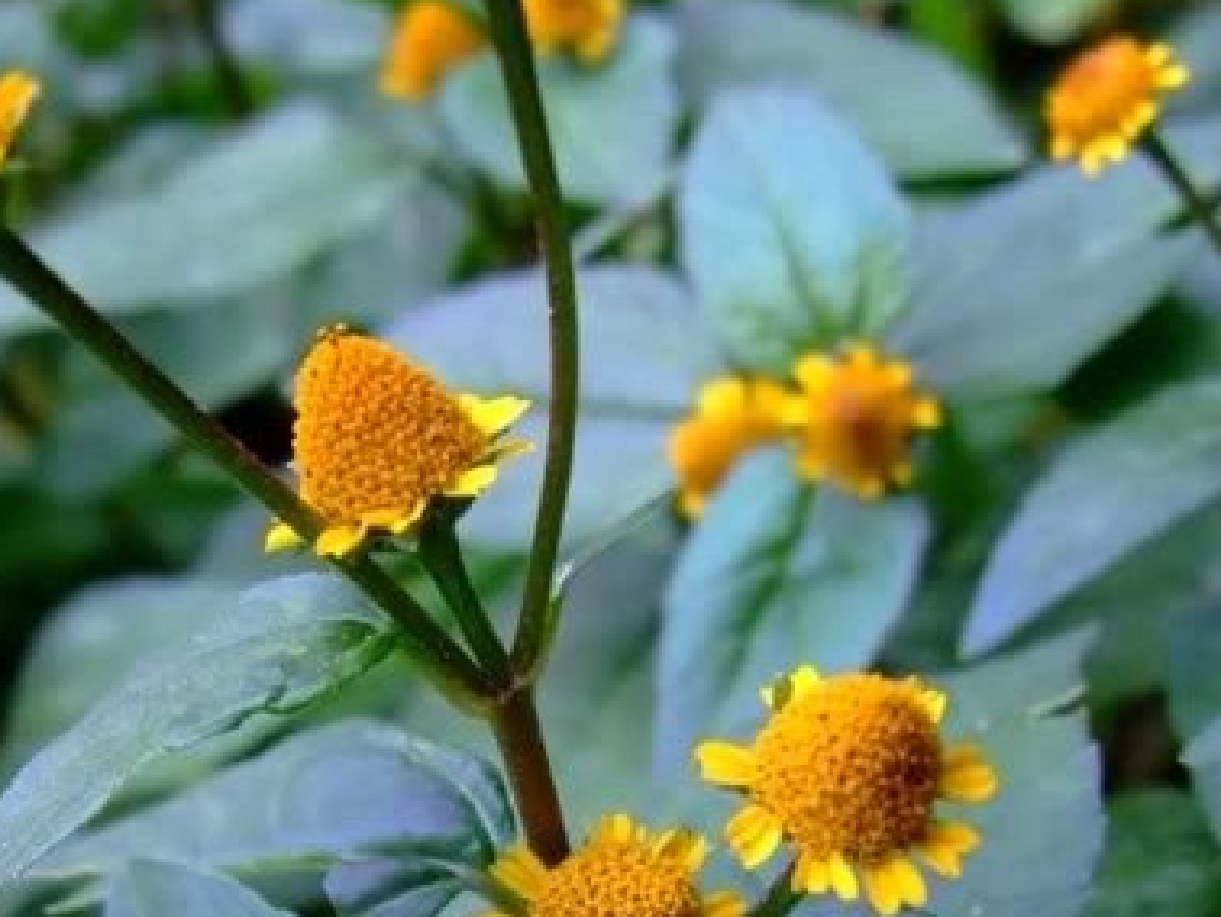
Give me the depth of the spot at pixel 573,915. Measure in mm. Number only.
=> 167
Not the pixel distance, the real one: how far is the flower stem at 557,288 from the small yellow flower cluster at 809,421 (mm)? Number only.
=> 57
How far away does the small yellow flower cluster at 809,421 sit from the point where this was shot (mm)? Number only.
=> 222
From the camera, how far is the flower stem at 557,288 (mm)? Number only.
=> 167
